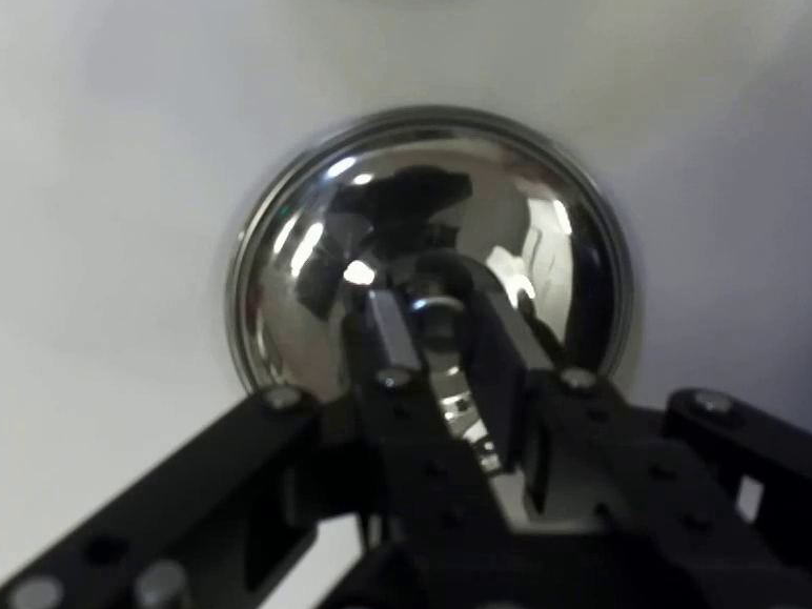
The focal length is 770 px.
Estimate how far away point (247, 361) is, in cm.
19.0
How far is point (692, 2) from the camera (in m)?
0.169
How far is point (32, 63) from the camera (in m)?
0.173
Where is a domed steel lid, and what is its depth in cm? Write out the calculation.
Position in the image: (437, 180)
Endpoints: (240, 235), (630, 282)
Size in pixels = sqrt((630 - 240)**2 + (282 - 235)**2) = 393 px
Real size ~ 9.4 cm
Depth = focal length * real size / size in pixels = 770 * 9.4 / 393 = 18.4 cm
